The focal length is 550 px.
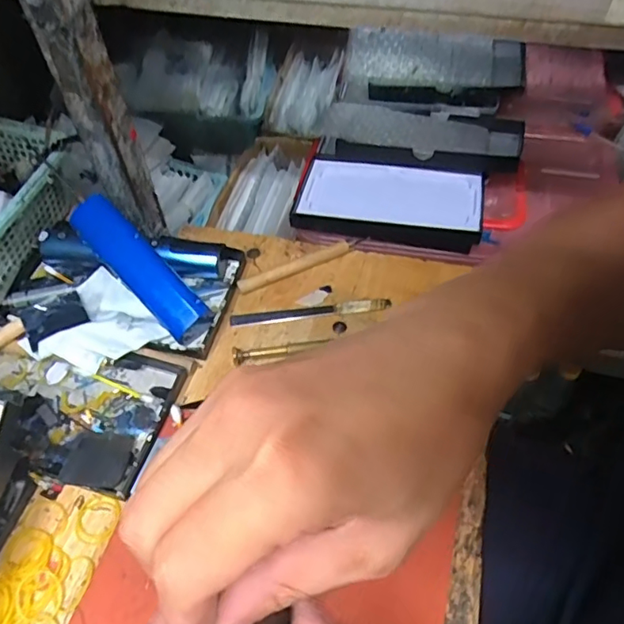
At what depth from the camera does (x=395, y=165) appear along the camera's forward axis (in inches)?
21.22

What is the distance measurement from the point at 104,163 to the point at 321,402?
12.82 inches

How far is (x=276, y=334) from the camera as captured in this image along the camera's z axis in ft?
1.414

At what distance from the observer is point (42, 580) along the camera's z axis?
1.069 ft

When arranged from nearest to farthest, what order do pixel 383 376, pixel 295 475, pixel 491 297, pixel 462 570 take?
1. pixel 295 475
2. pixel 383 376
3. pixel 491 297
4. pixel 462 570

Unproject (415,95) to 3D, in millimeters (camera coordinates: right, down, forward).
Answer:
(114, -240, 607)

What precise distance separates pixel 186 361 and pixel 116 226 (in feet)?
0.374

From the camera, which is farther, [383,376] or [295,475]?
[383,376]

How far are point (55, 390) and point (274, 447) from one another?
308mm

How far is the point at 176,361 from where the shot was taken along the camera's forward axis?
40.7cm

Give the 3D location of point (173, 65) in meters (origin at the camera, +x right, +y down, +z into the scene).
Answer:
(-0.190, -0.339, 0.754)

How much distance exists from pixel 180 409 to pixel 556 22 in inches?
12.92

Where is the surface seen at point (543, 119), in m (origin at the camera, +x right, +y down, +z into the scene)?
(0.253, -0.211, 0.599)

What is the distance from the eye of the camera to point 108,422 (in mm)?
385

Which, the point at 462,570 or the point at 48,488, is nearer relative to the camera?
the point at 462,570

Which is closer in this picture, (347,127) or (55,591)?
(55,591)

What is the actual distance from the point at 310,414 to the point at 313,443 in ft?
0.033

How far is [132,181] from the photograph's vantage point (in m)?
0.431

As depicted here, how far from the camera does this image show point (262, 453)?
5.91 inches

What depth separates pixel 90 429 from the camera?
1.246ft

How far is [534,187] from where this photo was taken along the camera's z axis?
1.806ft

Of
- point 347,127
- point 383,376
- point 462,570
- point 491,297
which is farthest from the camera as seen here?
point 347,127

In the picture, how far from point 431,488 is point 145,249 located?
12.01 inches
